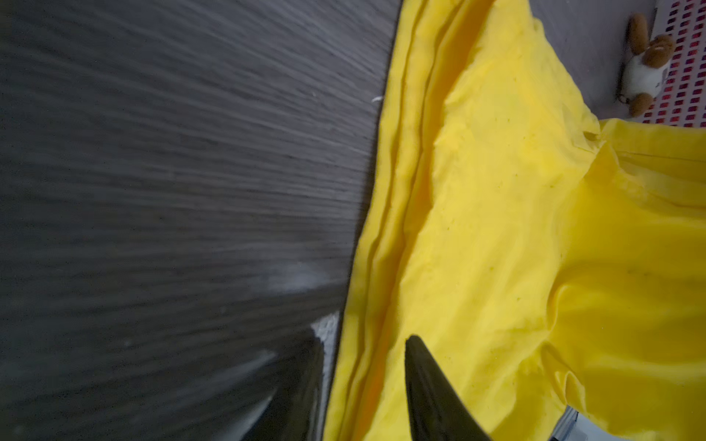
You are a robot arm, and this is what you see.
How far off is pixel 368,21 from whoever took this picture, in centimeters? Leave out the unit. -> 8.6
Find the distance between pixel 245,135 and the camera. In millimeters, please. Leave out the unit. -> 70
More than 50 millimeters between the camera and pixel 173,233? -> Yes.
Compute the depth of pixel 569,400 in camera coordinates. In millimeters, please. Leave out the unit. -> 232
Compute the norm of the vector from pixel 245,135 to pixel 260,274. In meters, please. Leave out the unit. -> 0.040
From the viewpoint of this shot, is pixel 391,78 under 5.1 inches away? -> Yes.
